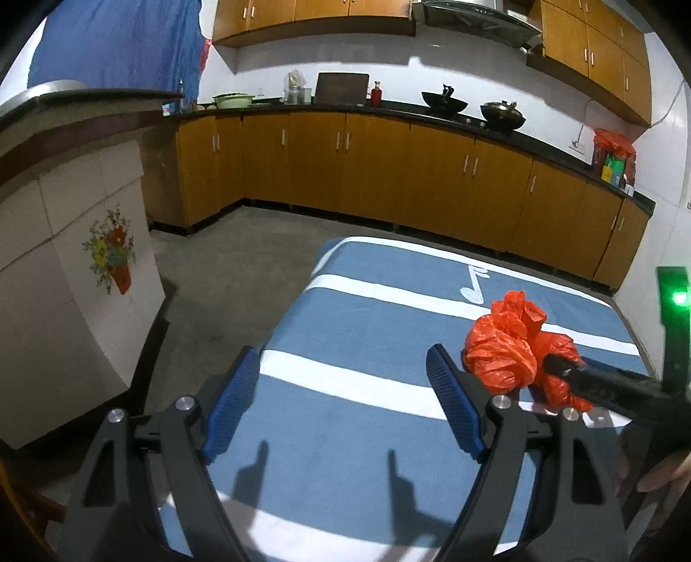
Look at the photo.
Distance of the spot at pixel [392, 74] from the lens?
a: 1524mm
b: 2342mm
a
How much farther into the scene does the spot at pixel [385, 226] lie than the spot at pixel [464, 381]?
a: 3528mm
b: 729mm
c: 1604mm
c
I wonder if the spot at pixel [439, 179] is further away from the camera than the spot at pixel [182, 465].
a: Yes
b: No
a
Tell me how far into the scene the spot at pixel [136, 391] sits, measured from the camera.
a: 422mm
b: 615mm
b
